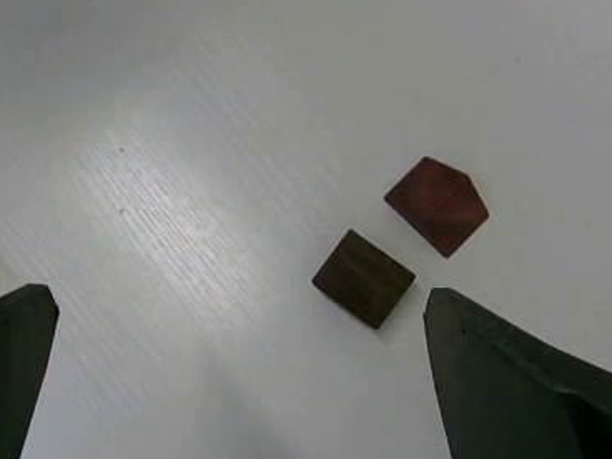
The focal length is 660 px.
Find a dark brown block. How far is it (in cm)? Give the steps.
Position in the image: (360, 276)
Edge pixels: (329, 256), (396, 303)
Span in the image = sqrt((396 - 329)^2 + (303 - 256)^2) = 82 px
Real span: about 3.5 cm
Depth = focal length * real span / span in the image = 660 * 3.5 / 82 = 28.2 cm
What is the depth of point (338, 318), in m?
0.298
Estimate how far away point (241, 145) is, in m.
0.316
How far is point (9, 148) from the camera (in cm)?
32.3
